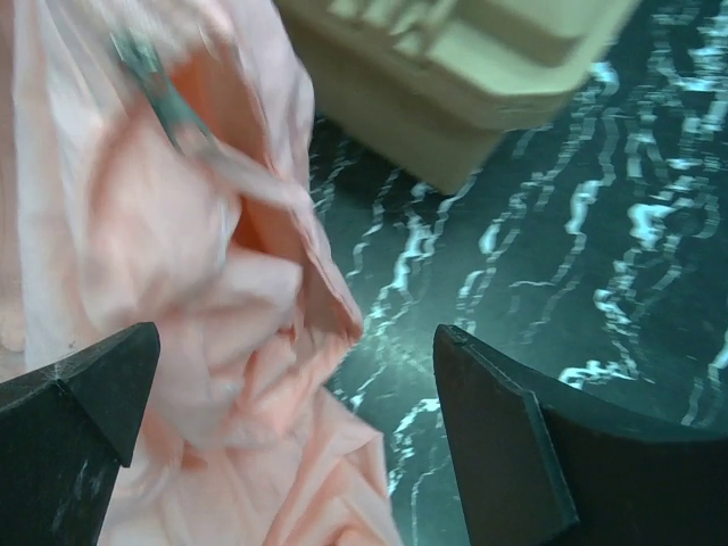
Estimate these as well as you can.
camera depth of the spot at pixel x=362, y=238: 40.3 centimetres
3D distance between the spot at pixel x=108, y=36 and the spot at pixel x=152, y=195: 4.2 centimetres
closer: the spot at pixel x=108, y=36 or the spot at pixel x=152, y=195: the spot at pixel x=108, y=36
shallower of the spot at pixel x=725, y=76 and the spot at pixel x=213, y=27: the spot at pixel x=213, y=27
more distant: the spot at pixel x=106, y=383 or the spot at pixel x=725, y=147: the spot at pixel x=725, y=147
